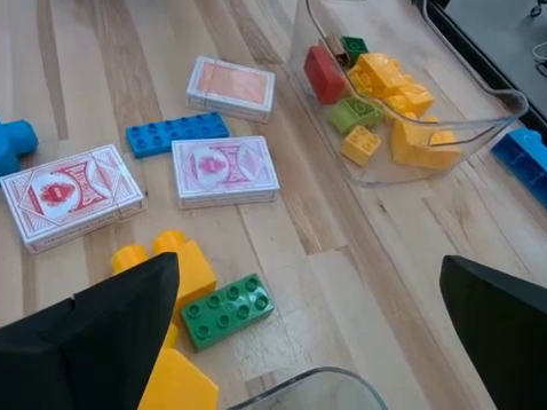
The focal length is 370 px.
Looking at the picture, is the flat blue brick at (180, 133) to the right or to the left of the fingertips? left
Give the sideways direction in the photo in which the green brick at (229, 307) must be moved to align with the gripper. right
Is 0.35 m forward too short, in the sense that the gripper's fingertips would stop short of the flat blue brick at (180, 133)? nope
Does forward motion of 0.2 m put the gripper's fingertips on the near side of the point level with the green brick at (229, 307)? nope
